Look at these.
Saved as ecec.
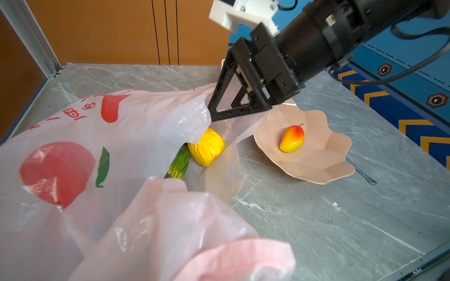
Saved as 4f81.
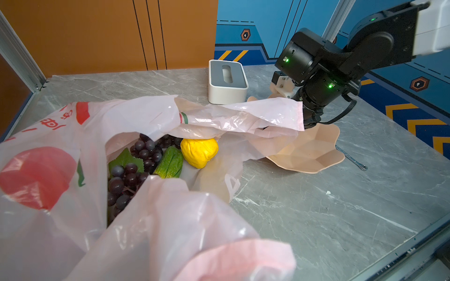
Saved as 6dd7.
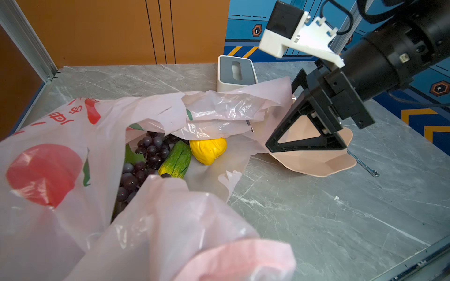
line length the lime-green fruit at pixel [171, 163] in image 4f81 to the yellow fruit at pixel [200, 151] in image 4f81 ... 57 mm
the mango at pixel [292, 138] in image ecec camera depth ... 409 mm
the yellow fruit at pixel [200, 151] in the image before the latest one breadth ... 69 mm
